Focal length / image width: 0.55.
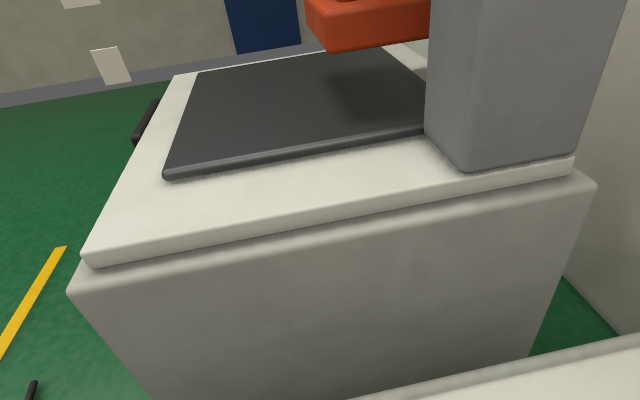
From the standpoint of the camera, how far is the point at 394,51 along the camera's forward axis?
5.799 ft

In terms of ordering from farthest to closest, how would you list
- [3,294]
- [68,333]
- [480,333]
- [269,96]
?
[3,294], [68,333], [269,96], [480,333]

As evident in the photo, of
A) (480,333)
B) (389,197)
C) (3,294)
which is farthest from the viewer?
(3,294)

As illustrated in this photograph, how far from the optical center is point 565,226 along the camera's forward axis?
95.2 centimetres

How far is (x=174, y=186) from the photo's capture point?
990mm

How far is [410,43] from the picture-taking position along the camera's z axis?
10.171 feet

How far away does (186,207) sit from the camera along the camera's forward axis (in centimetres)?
90.3

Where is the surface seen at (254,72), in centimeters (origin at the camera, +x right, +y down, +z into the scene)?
(-29.3, -57.1, 162.0)

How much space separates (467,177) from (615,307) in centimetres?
119.0

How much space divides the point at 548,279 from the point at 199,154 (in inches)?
43.01

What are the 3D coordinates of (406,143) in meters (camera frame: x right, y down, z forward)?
(0.247, -0.161, 1.032)

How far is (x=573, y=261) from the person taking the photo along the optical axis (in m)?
1.69

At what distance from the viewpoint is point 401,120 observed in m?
1.06

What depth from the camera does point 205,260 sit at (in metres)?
0.83

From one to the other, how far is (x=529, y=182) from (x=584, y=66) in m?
0.28

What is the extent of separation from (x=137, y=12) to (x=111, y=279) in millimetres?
6021

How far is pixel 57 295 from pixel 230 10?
16.443ft

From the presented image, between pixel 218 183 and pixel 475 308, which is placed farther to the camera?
pixel 475 308

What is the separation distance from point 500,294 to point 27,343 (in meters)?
2.20

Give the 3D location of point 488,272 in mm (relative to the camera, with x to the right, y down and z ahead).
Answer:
(471, 203, 1011)

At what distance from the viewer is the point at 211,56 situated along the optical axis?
19.733 feet

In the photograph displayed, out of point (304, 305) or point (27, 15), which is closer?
point (304, 305)

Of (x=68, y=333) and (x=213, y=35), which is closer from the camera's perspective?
(x=68, y=333)
